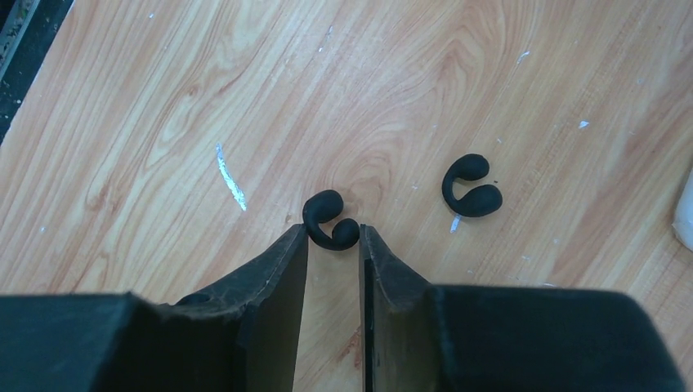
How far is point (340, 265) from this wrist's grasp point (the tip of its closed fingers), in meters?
0.021

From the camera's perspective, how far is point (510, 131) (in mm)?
155

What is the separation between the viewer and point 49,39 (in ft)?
0.580

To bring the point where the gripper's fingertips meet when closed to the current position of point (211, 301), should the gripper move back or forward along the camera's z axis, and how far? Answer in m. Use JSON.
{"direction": "back", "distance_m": 0.077}

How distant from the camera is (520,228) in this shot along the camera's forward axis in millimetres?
157

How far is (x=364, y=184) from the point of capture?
0.161 metres

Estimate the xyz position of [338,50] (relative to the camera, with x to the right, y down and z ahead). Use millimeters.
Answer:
(-2, -66, 160)

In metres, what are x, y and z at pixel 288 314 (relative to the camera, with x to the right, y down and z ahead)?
(-0.017, 0.038, 0.111)

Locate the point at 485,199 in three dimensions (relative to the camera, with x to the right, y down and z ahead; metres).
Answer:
(0.059, 0.002, 0.146)

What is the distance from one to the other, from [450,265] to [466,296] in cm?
13.3

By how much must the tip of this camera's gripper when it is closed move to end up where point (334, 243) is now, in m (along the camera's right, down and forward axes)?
(0.002, 0.004, 0.004)

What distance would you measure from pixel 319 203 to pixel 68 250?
13.2 centimetres

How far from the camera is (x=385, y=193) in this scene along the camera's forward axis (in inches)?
6.33

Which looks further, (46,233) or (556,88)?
(46,233)

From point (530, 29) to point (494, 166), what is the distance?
0.062 meters

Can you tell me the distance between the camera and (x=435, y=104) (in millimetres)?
158

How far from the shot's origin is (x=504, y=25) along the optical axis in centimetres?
15.4

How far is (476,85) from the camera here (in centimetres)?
15.6

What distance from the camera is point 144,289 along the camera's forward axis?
0.564 feet

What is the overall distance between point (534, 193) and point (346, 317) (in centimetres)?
10.3

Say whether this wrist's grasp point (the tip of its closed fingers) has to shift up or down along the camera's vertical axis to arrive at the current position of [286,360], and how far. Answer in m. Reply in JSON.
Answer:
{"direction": "down", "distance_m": 0.032}

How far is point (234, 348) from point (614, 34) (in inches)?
7.46

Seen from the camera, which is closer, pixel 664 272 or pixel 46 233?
pixel 664 272

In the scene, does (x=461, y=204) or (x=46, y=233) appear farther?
(x=46, y=233)

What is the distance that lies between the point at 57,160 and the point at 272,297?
0.517ft
